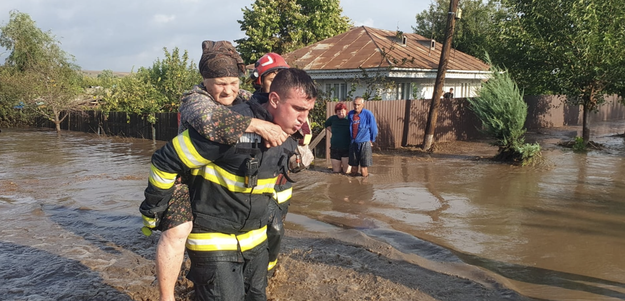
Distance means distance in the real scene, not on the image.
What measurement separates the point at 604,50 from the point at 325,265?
38.9 feet

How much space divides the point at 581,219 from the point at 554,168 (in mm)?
4618

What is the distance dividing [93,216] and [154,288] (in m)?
3.24

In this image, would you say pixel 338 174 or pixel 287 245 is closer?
pixel 287 245

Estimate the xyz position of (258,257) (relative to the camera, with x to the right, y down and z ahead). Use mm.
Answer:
(-321, 634, 2895)

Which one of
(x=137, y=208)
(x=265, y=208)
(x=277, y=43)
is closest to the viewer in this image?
(x=265, y=208)

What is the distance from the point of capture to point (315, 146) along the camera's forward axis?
12.4 m

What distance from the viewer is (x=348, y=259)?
200 inches

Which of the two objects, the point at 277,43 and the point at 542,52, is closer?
the point at 542,52

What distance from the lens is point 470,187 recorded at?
9.26m

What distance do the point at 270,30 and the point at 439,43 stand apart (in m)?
10.4

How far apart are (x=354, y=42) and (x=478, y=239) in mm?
17336

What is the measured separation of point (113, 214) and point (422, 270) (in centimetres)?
468

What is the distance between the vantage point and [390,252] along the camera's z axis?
17.3ft

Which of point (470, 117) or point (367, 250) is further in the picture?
point (470, 117)

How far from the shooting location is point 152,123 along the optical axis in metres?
19.2

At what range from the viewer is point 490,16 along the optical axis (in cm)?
3294

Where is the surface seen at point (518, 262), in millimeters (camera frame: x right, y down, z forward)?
(2184, 1187, 5168)

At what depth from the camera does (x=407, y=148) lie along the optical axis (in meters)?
15.1

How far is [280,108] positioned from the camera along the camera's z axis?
104 inches

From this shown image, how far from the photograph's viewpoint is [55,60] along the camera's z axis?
2598cm

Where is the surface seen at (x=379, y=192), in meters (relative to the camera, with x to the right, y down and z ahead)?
(1.22, 0.77, 8.85)

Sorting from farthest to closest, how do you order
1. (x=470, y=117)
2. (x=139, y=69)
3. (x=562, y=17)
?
(x=139, y=69)
(x=470, y=117)
(x=562, y=17)
